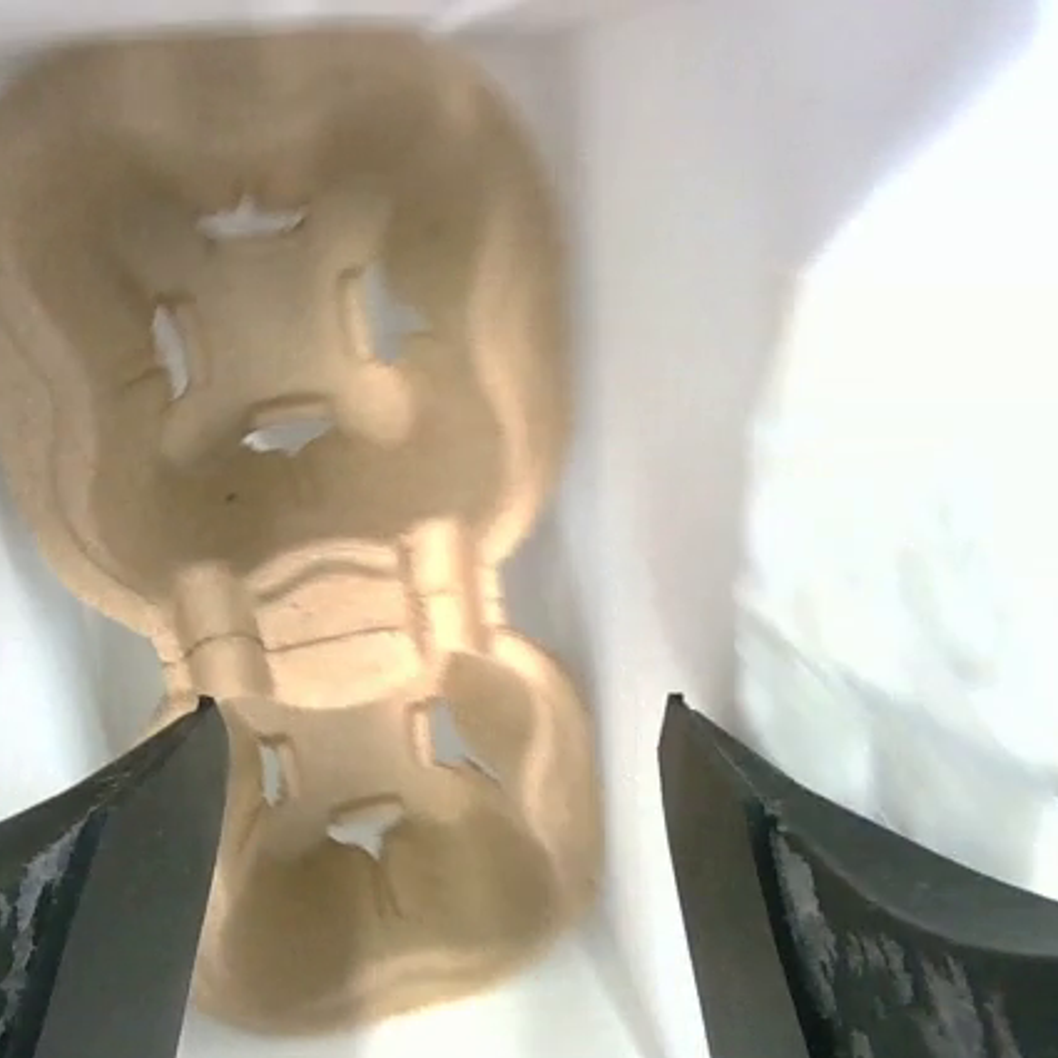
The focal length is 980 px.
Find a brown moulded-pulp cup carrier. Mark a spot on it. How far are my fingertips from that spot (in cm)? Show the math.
Where the fingertips would meet: pixel (442, 732), depth: about 14.9 cm
Brown moulded-pulp cup carrier: pixel (302, 499), depth: about 20.9 cm
Forward = object depth - fingertip depth = 20.9 - 14.9 = 6.0 cm
Right of the fingertips: about -3.2 cm
Down from the fingertips: about -4.2 cm
Total distance = sqrt(forward^2 + right^2 + down^2) = sqrt(6.0^2 + (-3.2)^2 + (-4.2)^2) = 8.0 cm
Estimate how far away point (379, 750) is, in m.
0.263
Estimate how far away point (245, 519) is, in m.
0.207
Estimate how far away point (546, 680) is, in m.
0.219
